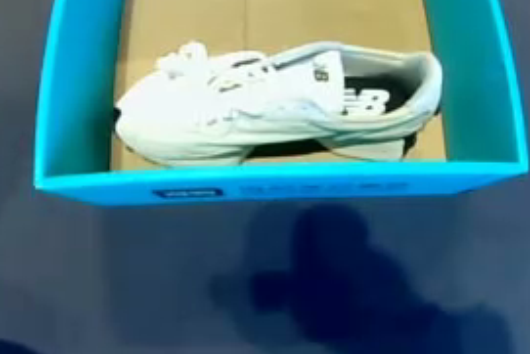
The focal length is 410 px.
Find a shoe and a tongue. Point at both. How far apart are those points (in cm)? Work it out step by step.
Shoe: at (204, 110), depth ≈ 31.9 cm
Tongue: at (317, 79), depth ≈ 30.3 cm
Offset across the image ≈ 9.2 cm
Depth offset = 31.9 − 30.3 = 1.6 cm
Total distance = √(offset across the image² + depth offset²) = √(9.2² + 1.6²) = 9.3 cm
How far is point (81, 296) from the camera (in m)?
0.395
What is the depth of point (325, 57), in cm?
30.2
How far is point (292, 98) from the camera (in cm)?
29.7
